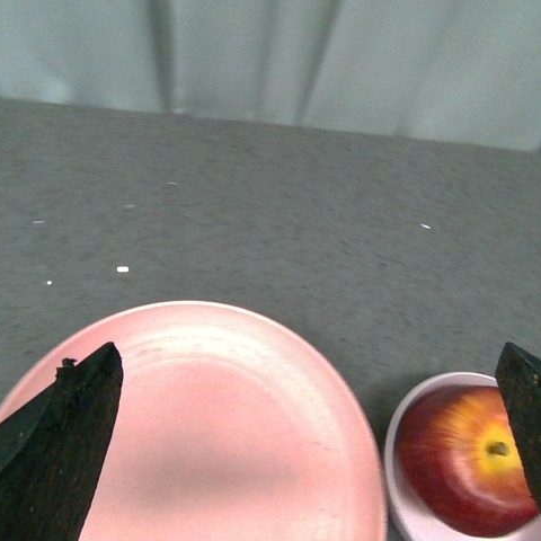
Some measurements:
Side of the apple with respect to the end effector: left or right? right
Determine whether the plate at x=242, y=440 is within 300 millimeters of the end-effector fingertips. yes
Moving forward 180 millimeters along where it's aimed, does the hand stay short of the apple? no
